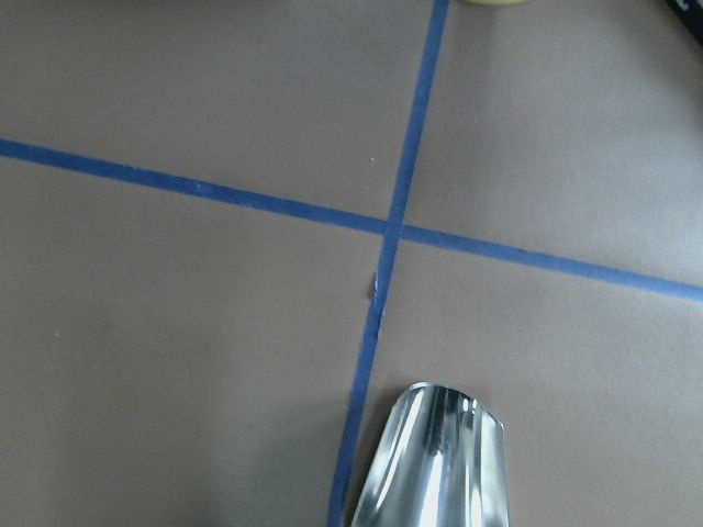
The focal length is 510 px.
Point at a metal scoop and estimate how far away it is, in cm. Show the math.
Position in the image: (437, 467)
Endpoints: (375, 454), (503, 454)
Apparent span = 503 - 375 = 128 px
Physical span ≈ 8.2 cm
Depth = focal length · physical span / apparent span = 510 · 8.2 / 128 = 32.7 cm
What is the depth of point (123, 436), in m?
0.30
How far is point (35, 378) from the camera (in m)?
0.29
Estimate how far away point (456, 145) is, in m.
0.33
